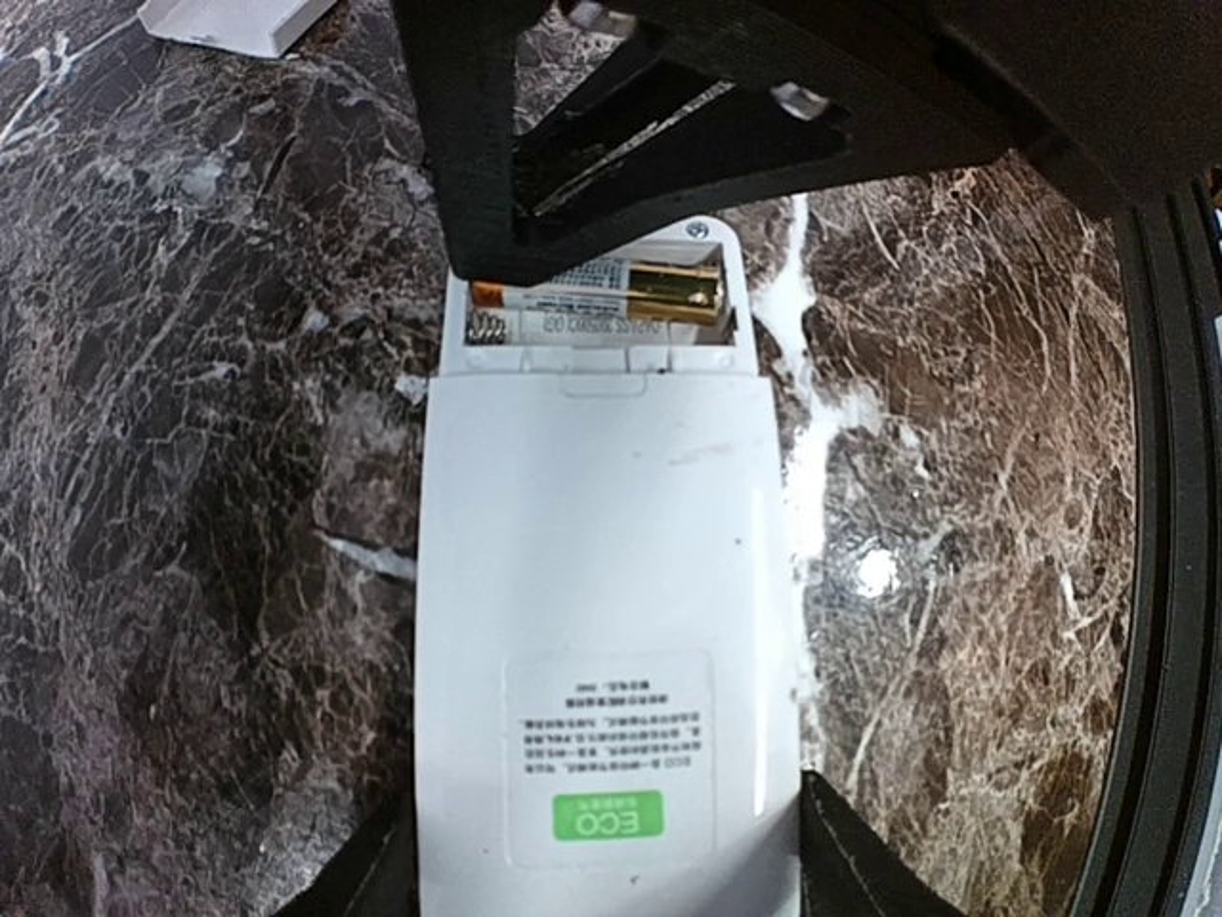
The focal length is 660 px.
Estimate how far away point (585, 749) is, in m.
0.082
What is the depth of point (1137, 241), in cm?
16.0
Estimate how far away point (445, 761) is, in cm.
8.1
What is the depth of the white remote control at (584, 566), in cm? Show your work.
Actual size ≈ 5.3 cm
Endpoints: (419, 566), (791, 566)
Apparent size = 791 - 419 = 372 px
Distance = focal length * actual size / apparent size = 660 * 5.3 / 372 = 9.4 cm
